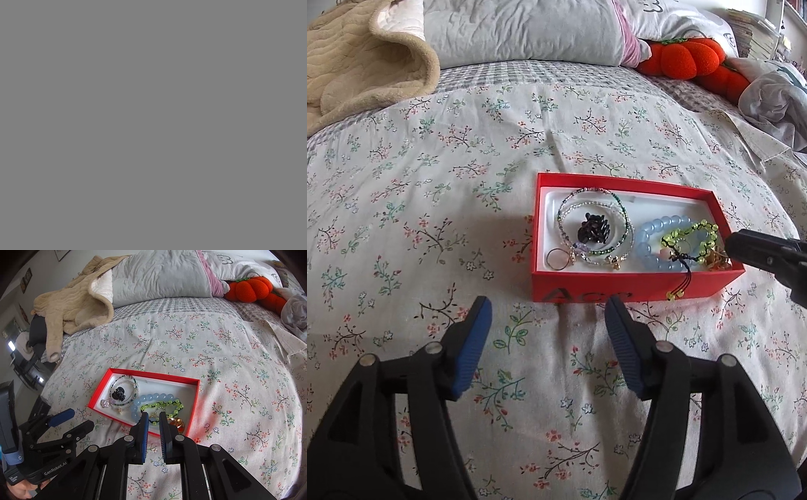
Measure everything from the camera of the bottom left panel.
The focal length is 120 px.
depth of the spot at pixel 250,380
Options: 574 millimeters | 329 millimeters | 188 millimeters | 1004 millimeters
188 millimeters
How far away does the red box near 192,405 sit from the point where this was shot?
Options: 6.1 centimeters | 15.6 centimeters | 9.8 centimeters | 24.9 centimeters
15.6 centimeters
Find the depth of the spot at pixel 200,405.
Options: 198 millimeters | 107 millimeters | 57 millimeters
198 millimeters
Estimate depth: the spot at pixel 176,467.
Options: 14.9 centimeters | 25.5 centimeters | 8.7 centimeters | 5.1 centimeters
14.9 centimeters
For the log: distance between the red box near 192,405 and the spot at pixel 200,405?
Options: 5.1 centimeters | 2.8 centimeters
5.1 centimeters
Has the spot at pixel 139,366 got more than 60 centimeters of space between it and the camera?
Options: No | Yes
No
